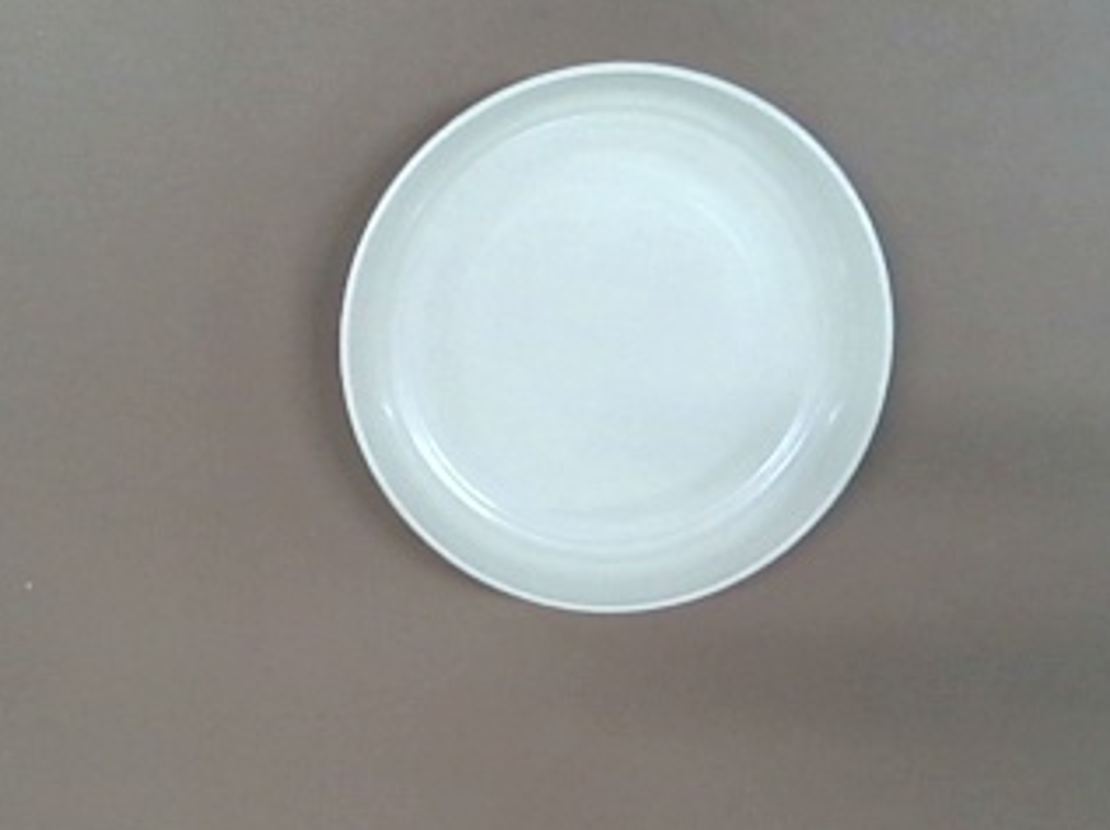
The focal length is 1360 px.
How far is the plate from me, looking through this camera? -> Its depth is about 50.1 cm.
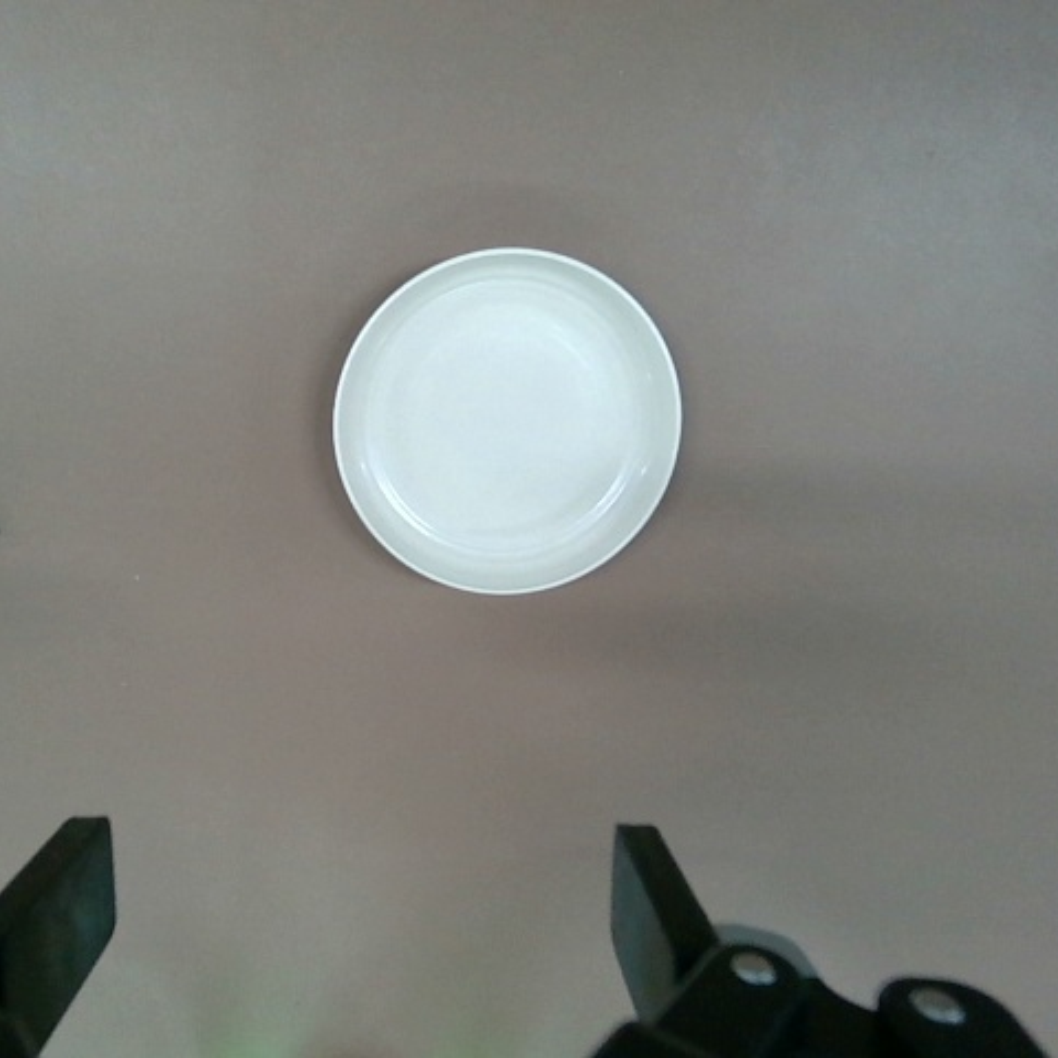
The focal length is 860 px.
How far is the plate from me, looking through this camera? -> Its depth is about 50.0 cm.
